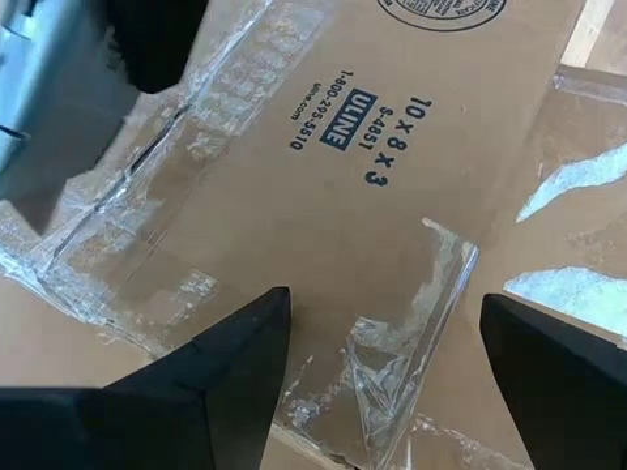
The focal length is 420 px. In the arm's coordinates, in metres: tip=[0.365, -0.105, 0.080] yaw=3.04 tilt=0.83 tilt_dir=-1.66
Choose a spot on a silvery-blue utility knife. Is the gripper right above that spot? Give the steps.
Silvery-blue utility knife: pixel (86, 52)
Spot straight below the gripper: (376, 314)
Gap right in the image ≈ -0.061 m
Gap up in the image ≈ 0.041 m
Image right, in the arm's axes = (cos(yaw), sin(yaw)) = (cos(3.04), sin(3.04)) = (-0.995, 0.101)
Image up, in the arm's axes = (-sin(yaw), cos(yaw)) = (-0.101, -0.995)
Move = gap right * image right + gap up * image up = -0.061 * (-0.995, 0.101) + 0.041 * (-0.101, -0.995) = (0.057, -0.047) m
New position = tip + move = (0.365, -0.105) + (0.057, -0.047) = (0.422, -0.152) m
Distance to move = sqrt(0.057^2 + (-0.047)^2) = 0.074 m
Lined up (within 0.02 m)? 0.074 >= 0.02, so no
